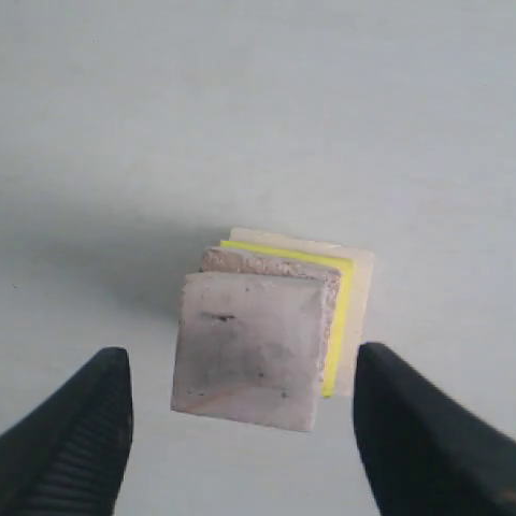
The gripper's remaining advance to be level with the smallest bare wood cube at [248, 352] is 2.2 centimeters.
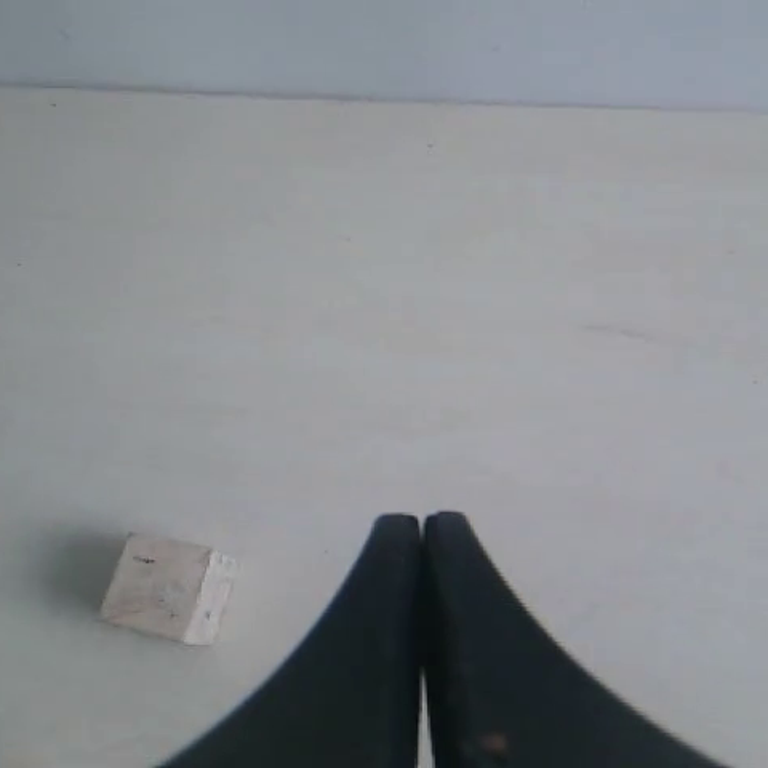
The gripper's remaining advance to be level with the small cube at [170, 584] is 18.1 centimeters.
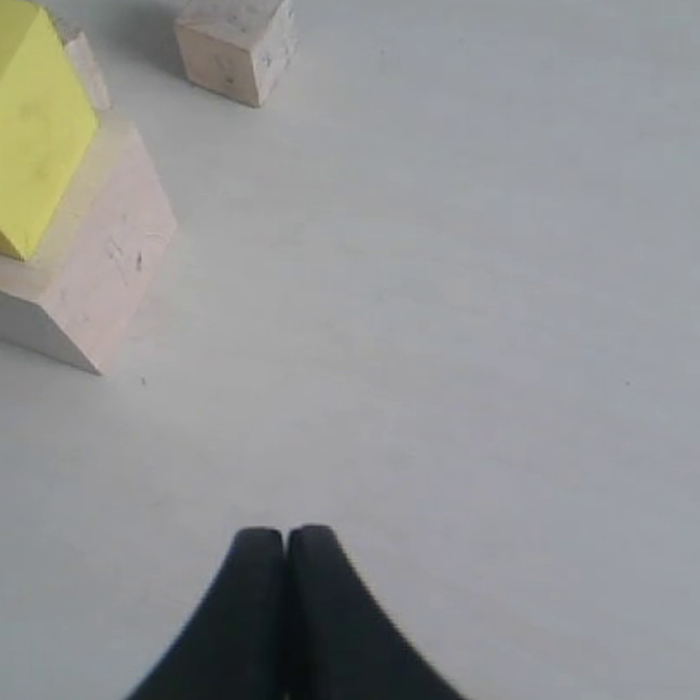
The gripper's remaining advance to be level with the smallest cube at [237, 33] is 29.9 centimeters.
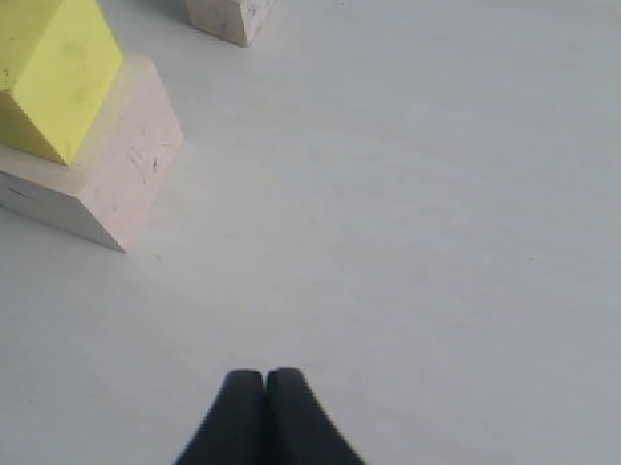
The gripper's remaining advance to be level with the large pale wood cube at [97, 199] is 19.8 centimeters.
